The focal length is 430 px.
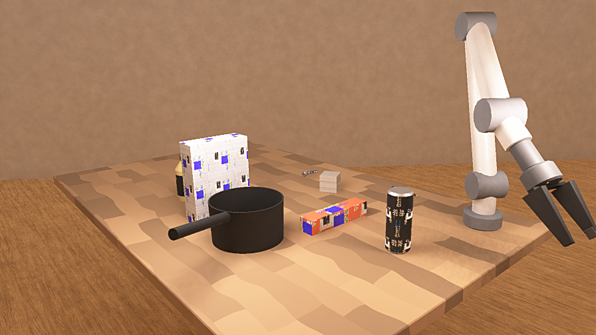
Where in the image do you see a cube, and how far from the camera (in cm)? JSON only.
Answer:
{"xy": [330, 181], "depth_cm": 126.9}

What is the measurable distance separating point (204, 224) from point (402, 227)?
39.7cm

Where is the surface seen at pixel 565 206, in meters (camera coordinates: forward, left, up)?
(0.775, -0.483, -0.070)

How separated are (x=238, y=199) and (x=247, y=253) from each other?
0.573 ft

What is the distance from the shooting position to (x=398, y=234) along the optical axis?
2.900ft

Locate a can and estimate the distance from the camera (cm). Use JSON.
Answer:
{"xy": [399, 220], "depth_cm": 87.5}

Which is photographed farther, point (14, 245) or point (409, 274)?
point (14, 245)

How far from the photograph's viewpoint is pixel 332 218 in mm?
1026

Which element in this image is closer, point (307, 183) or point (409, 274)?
point (409, 274)

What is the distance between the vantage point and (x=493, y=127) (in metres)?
0.817

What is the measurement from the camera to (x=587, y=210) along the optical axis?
746 millimetres

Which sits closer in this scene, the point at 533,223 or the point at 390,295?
the point at 390,295

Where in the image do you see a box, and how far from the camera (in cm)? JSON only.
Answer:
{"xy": [332, 216], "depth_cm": 102.6}

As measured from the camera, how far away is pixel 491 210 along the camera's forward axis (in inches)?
39.50

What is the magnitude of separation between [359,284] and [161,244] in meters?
0.454

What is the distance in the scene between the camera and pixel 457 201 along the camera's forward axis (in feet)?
3.902

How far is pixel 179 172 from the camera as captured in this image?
1210mm

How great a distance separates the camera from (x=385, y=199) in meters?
1.215

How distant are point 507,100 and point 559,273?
1.544 m

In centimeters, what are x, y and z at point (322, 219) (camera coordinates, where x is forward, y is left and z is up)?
(100.5, -5.8, -12.1)
